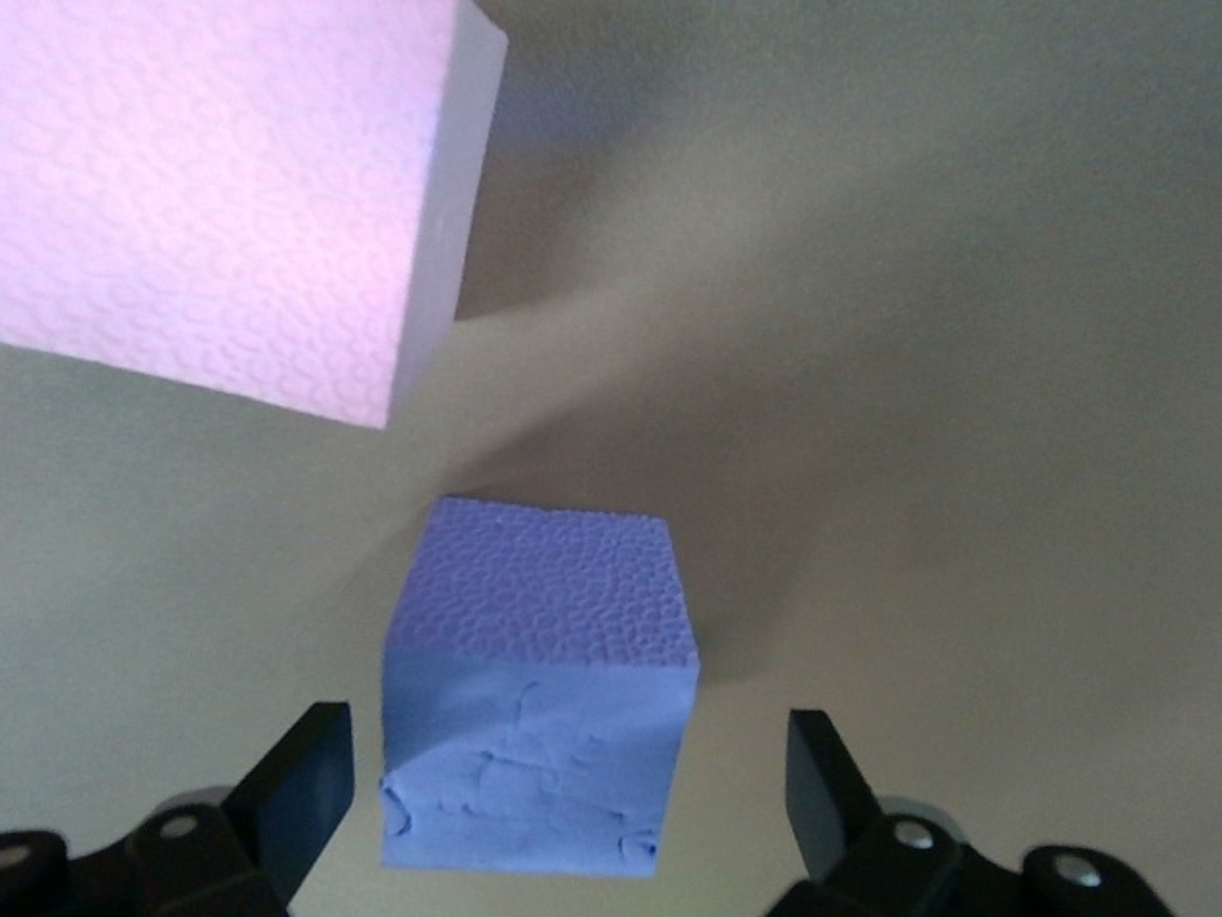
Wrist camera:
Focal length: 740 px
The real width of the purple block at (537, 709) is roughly 60 mm.
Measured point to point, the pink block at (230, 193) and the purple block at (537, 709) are 101 mm apart.
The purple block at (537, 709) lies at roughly 142 mm from the camera.
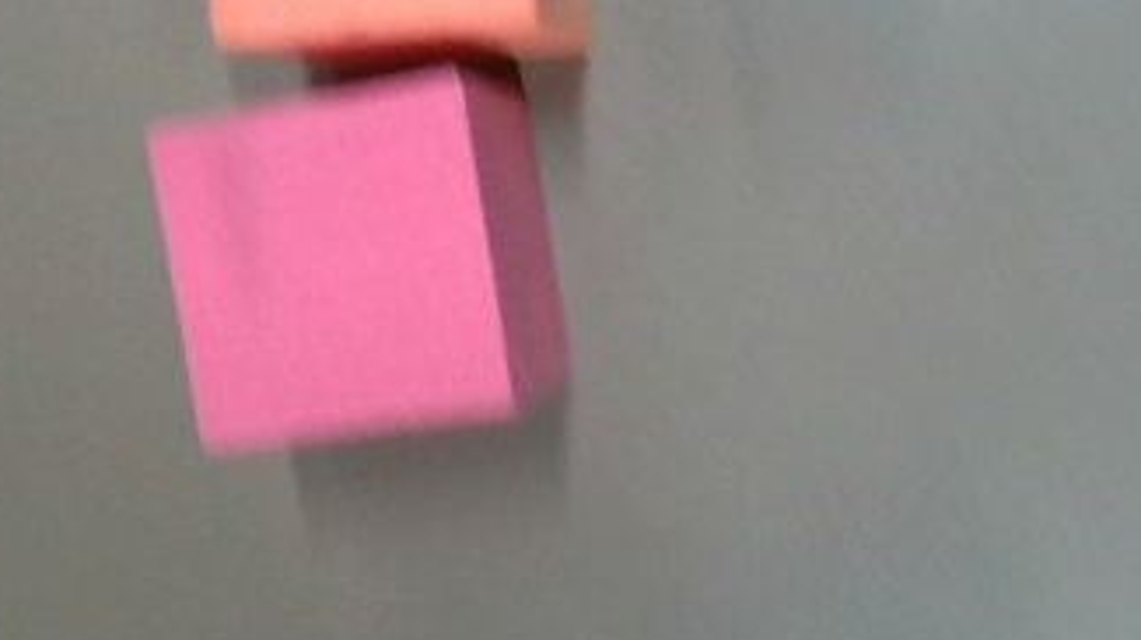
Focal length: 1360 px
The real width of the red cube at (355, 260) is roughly 72 mm.
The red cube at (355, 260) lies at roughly 243 mm from the camera.
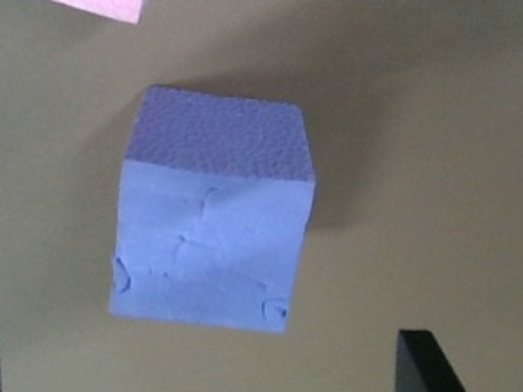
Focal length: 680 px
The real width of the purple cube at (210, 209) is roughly 60 mm.
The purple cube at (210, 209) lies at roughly 212 mm from the camera.
